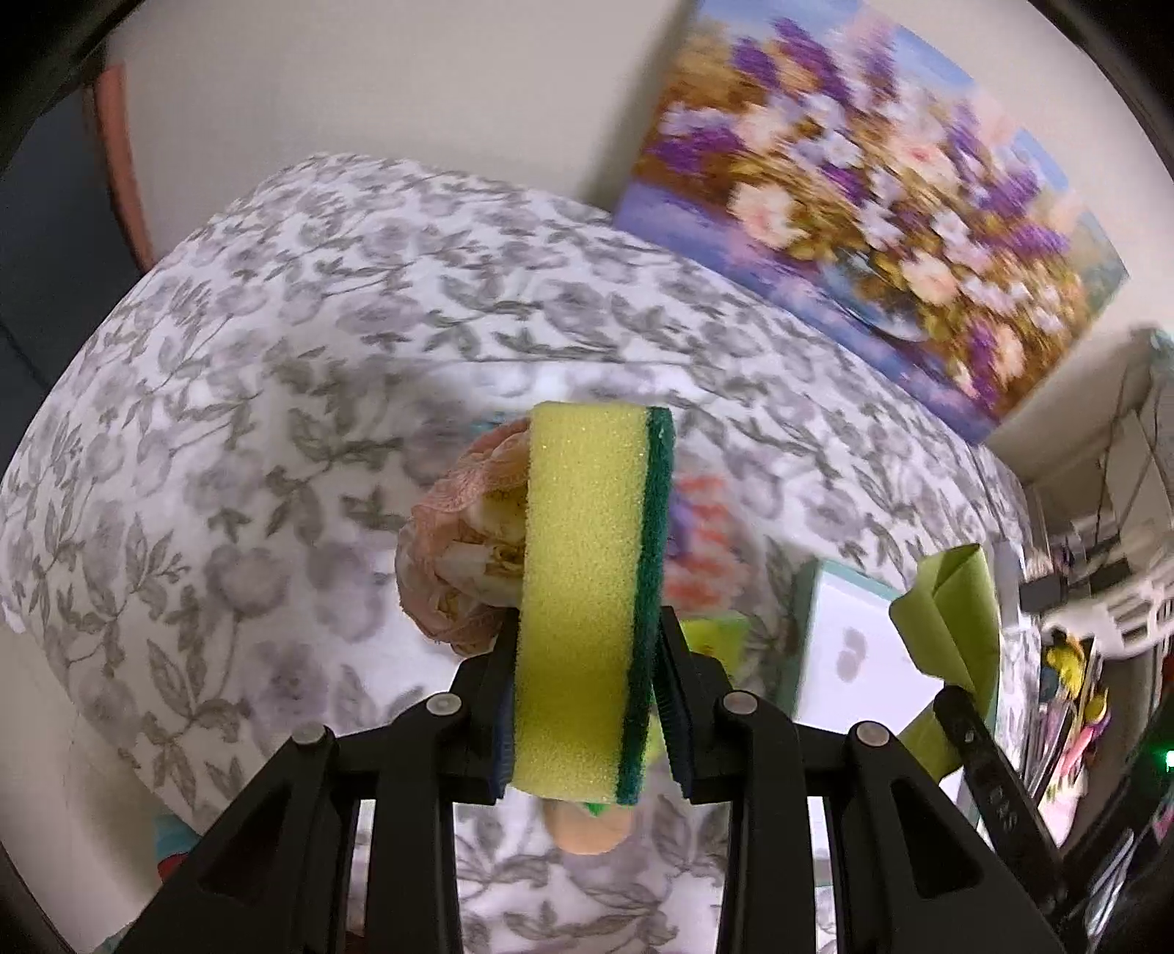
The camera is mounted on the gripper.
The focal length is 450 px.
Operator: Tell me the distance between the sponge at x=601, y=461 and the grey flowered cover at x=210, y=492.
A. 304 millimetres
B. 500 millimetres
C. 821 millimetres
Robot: A
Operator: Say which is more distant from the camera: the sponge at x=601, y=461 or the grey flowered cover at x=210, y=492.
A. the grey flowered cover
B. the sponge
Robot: A
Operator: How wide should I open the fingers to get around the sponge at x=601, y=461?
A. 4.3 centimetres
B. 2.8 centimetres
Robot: B
